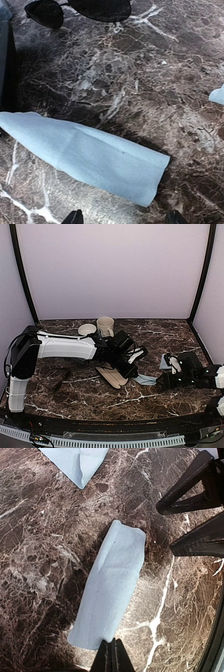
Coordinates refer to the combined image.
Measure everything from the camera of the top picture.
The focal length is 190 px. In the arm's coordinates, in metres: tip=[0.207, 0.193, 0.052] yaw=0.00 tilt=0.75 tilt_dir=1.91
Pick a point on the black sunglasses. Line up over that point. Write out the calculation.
Black sunglasses: pixel (87, 4)
Where the gripper would land: (142, 205)
Error right in the image: about -0.042 m
Error up in the image: about 0.184 m
Image right, in the arm's axes = (cos(yaw), sin(yaw)) = (cos(0.00), sin(0.00)) = (1.000, 0.000)
Image up, in the arm's axes = (-sin(yaw), cos(yaw)) = (0.000, 1.000)
Move = error right * image right + error up * image up = -0.042 * (1.000, 0.000) + 0.184 * (0.000, 1.000) = (-0.042, 0.184) m
Goal = tip + move = (0.207, 0.193) + (-0.042, 0.184) = (0.165, 0.377) m
Length of the move = sqrt((-0.042)^2 + 0.184^2) = 0.189 m
Lined up to begin with (within 0.02 m)? 0.189 >= 0.02, so no
